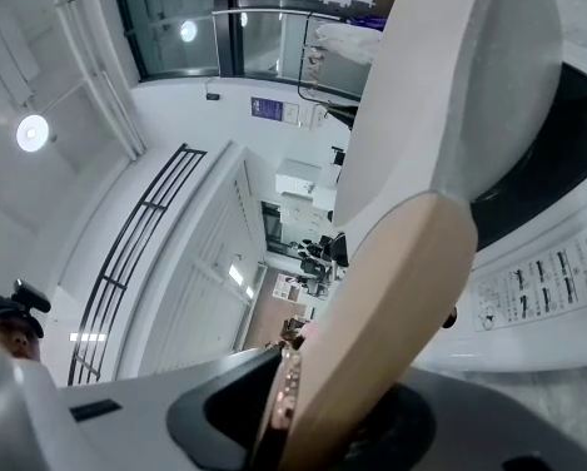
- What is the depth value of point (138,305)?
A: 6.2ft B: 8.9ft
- A
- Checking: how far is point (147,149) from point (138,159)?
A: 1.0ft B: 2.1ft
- A
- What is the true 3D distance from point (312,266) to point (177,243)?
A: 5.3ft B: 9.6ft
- B
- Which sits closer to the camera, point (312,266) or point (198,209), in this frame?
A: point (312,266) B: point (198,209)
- B
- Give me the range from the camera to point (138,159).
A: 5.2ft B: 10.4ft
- B
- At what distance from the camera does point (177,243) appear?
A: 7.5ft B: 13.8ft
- A
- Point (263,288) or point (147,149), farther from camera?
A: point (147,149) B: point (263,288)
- B
